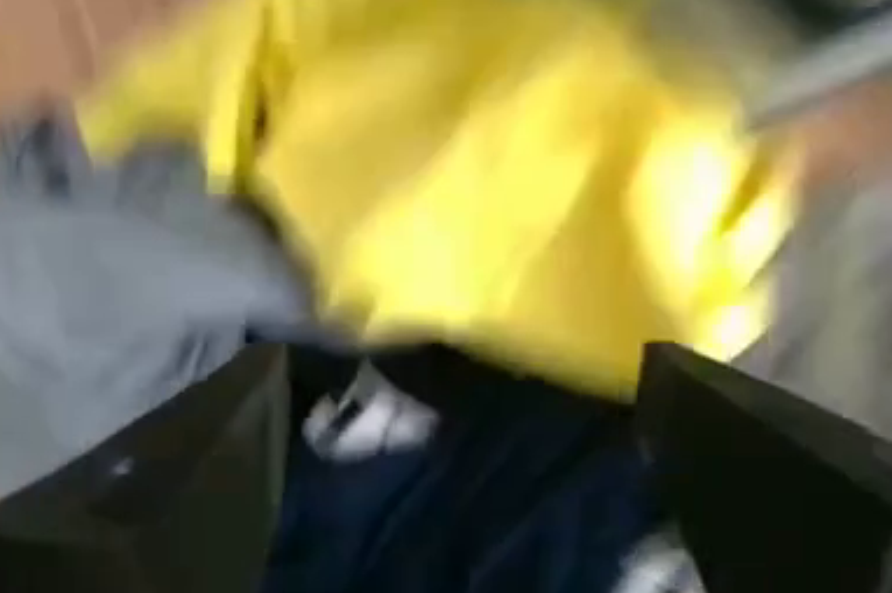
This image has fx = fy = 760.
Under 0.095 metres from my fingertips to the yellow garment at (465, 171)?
no
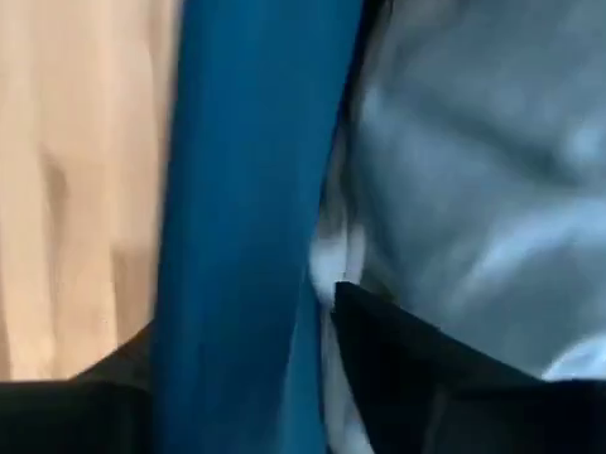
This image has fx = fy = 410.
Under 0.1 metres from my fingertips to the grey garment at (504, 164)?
yes
